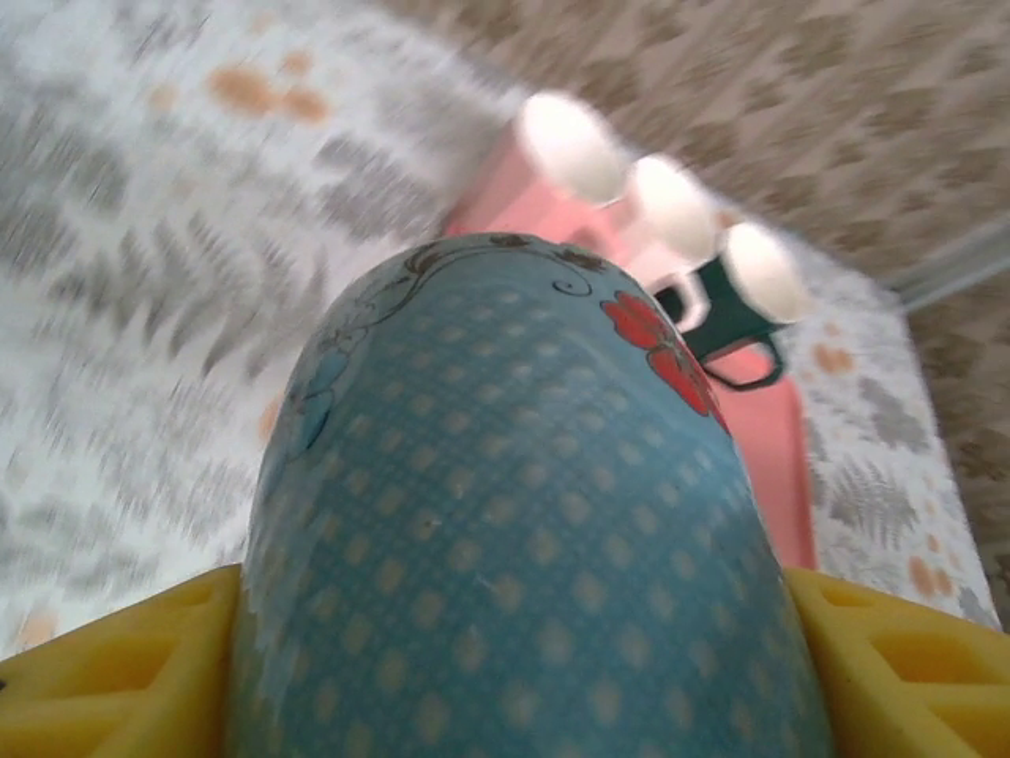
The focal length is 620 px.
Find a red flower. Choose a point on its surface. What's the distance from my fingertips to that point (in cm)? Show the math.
Where the fingertips would meet: pixel (522, 605), depth ≈ 9.4 cm
Red flower: pixel (677, 376), depth ≈ 8.5 cm
Forward = object depth − fingertip depth = 8.5 − 9.4 = -0.9 cm
Right of the fingertips ≈ 2.1 cm
Down from the fingertips ≈ -3.5 cm
Straight-line distance = √(forward² + right² + down²) = √((-0.9)² + 2.1² + (-3.5)²) = 4.2 cm
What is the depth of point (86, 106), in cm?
34.5
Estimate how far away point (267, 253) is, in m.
0.369
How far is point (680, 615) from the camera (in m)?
0.062
